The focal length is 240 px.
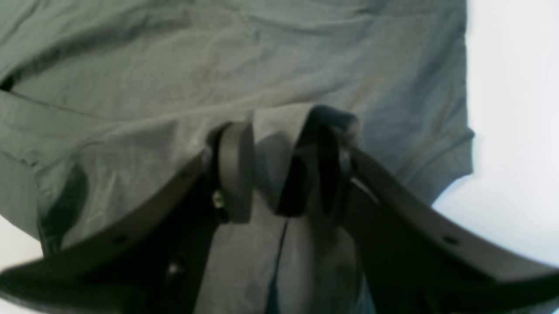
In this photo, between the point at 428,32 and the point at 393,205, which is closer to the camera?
the point at 393,205

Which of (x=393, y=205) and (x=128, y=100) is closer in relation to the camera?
(x=393, y=205)

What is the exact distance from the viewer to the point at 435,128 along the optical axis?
144 millimetres

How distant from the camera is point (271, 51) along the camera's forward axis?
17.9 centimetres

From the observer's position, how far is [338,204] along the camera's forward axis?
0.096 meters

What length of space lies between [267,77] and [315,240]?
0.117 metres

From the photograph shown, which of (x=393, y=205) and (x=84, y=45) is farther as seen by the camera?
(x=84, y=45)

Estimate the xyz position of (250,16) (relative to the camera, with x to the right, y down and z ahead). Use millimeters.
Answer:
(-23, -110, 186)

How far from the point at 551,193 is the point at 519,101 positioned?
0.194 feet

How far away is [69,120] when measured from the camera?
19.0 centimetres

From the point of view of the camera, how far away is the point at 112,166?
0.154 metres

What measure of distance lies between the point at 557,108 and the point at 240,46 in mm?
215

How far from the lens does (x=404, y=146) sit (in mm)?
147

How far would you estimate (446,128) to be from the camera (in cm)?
14.4

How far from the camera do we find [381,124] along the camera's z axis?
0.508 feet

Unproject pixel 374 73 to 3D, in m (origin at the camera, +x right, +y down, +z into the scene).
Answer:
(0.064, -0.058, 0.164)

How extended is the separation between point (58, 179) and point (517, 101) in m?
0.301

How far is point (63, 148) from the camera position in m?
0.165

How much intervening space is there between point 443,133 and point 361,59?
0.237 feet

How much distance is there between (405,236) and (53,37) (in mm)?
303

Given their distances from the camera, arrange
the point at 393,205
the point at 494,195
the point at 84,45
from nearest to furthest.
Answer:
the point at 393,205
the point at 494,195
the point at 84,45

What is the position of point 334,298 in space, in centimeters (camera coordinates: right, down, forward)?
(3.1, 8.0, 13.5)

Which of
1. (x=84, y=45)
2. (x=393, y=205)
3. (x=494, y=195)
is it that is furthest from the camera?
(x=84, y=45)
